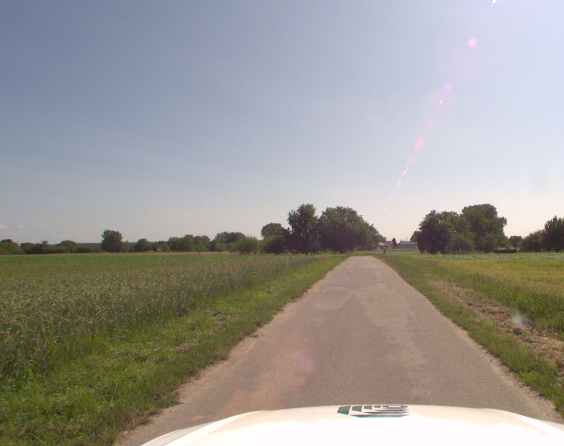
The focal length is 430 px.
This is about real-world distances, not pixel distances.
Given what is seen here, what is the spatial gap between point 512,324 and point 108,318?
22.0 feet

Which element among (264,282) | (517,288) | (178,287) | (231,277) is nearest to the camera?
(517,288)

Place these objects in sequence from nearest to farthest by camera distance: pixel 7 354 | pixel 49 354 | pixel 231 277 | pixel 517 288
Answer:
pixel 7 354
pixel 49 354
pixel 517 288
pixel 231 277

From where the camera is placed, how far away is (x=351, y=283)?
15857 mm

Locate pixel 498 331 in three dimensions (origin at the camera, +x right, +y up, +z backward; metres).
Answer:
(3.40, -1.70, -6.19)

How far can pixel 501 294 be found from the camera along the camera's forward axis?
951 centimetres

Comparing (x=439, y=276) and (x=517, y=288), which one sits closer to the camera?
(x=517, y=288)

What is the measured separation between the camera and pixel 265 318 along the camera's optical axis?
29.0 feet

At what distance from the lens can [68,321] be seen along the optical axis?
7.02m

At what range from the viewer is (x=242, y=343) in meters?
7.00

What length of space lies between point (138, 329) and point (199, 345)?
190 centimetres

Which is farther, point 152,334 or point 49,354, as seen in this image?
point 152,334

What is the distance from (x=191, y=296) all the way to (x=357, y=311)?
3881 millimetres

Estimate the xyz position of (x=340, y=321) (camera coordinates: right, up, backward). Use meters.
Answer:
(1.19, -1.91, -8.28)

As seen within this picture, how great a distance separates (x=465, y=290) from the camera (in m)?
11.1

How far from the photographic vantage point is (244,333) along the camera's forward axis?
7.44 meters

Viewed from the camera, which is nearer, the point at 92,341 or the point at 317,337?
the point at 92,341

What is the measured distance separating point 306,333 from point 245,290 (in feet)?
18.9

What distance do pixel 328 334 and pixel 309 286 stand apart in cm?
824

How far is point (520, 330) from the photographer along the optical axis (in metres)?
6.20

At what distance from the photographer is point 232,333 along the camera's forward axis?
24.0ft

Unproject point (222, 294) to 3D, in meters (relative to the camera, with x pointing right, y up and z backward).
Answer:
(-1.45, -1.90, -11.83)

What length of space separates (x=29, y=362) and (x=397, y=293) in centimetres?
935
